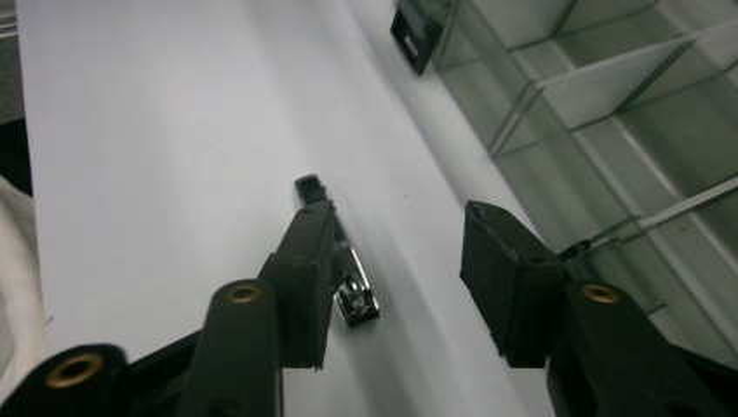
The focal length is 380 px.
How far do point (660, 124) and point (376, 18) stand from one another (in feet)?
0.442

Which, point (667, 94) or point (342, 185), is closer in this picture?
point (342, 185)

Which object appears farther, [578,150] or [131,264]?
[131,264]

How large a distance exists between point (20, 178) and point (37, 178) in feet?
0.381

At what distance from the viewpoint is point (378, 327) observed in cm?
12.3

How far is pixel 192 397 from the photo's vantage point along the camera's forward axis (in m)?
0.048

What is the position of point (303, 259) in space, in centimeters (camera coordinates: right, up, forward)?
(-1.2, -1.0, 7.3)

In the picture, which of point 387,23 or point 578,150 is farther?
point 387,23

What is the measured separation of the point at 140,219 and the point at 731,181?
20.9cm

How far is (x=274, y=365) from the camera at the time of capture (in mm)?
53

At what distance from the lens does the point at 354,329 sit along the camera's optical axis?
12.2 centimetres

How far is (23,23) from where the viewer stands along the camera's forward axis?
0.548 ft

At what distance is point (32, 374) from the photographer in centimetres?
5.3

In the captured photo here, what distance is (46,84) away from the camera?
0.155m

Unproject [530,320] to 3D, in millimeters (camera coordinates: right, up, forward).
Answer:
(32, -22, 73)

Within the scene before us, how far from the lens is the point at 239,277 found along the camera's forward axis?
0.127 metres

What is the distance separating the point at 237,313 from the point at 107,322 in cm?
8.5

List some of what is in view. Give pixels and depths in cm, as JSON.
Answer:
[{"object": "nail clipper", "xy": [352, 292], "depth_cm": 11.6}]
